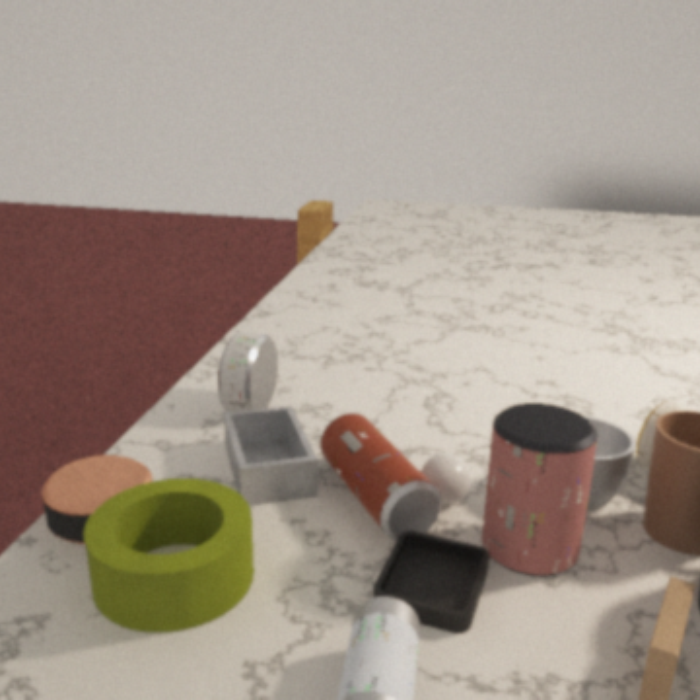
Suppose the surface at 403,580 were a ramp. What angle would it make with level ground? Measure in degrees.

1°

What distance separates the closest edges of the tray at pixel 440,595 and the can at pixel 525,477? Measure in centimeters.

0.7 cm

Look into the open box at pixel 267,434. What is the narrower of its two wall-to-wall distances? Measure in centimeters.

5.3 cm

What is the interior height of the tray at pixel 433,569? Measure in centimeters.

1.1 cm

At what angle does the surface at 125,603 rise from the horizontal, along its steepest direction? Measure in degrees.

90°

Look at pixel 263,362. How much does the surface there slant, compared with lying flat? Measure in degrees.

89°

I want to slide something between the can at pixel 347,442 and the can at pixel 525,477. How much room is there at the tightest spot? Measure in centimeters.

3.3 cm

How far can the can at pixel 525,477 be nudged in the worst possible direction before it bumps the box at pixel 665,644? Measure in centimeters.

7.7 cm

